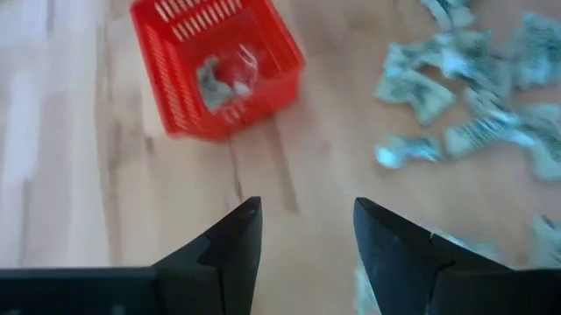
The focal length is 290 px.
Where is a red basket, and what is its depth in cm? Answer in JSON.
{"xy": [189, 30], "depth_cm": 29.0}
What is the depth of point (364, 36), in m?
0.256
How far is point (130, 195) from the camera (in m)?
0.262
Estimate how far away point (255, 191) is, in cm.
23.7
